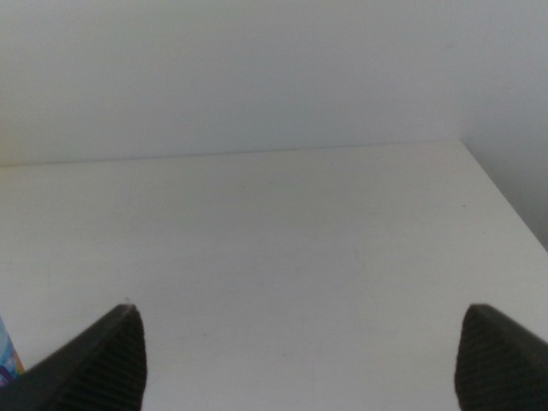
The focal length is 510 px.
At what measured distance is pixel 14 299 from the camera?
404 mm

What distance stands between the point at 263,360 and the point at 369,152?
0.354 metres

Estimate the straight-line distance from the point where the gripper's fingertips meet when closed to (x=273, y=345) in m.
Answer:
0.232

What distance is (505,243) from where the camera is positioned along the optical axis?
434mm

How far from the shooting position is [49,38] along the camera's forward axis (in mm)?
570

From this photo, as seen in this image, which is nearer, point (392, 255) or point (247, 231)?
point (392, 255)

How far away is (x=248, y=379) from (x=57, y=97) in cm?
43.8

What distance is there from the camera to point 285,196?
1.740ft

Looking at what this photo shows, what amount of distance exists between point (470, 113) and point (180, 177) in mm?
352

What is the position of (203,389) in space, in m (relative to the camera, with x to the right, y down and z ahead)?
(-0.043, 0.112, 0.313)

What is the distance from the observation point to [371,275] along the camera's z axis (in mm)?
405

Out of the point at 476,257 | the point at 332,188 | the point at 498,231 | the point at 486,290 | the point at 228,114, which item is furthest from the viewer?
the point at 228,114

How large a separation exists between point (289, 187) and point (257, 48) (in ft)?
0.537

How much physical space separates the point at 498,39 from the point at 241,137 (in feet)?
1.019

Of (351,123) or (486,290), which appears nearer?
(486,290)

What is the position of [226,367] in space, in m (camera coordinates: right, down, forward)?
(-0.030, 0.103, 0.328)

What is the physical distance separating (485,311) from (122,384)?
7.6 centimetres

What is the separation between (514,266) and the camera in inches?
15.95

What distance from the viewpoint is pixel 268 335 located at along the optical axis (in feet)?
1.155

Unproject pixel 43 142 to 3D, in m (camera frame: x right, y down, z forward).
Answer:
(-0.282, -0.078, 0.630)

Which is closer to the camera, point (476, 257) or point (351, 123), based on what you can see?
point (476, 257)

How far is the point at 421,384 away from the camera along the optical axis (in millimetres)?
308

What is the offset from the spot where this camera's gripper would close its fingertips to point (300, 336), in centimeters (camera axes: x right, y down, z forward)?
(1.3, 5.6, 23.0)

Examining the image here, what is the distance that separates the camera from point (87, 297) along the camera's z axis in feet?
1.318

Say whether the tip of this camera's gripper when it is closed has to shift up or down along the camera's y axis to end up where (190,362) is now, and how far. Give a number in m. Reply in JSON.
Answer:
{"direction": "down", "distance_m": 0.069}

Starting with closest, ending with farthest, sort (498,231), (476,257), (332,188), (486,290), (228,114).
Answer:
(486,290) < (476,257) < (498,231) < (332,188) < (228,114)

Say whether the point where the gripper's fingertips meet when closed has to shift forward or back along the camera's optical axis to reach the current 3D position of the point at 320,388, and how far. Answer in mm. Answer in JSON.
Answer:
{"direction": "forward", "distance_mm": 190}
